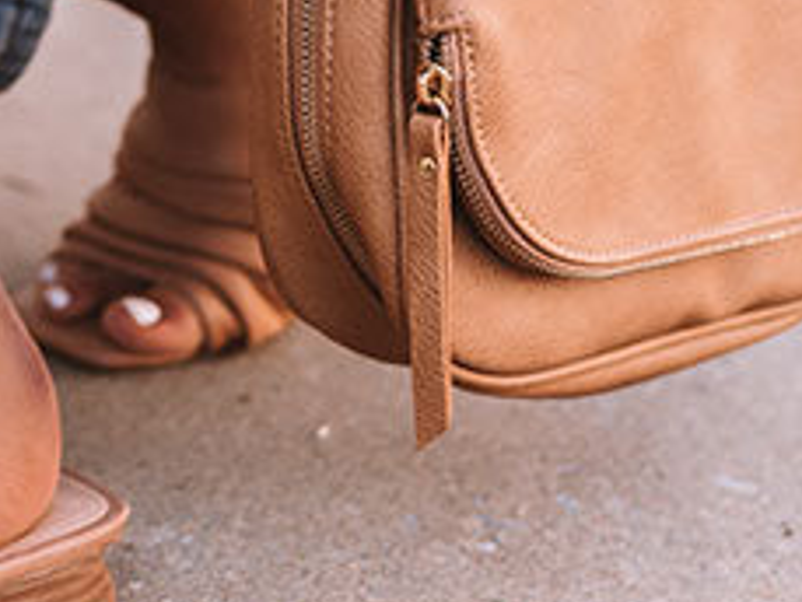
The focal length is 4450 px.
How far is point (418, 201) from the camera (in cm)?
115.5
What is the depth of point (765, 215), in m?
1.227
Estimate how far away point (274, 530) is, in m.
1.331
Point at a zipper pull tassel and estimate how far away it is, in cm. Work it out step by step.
Position in the image: (429, 250)
Endpoints: (425, 446), (429, 50)
Size in the image = √((429 − 425)² + (446 − 50)²) = 396 px
True size ≈ 10.3 cm
Distance = focal length × true size / size in the image = 4450 × 10.3 / 396 = 115.7 cm
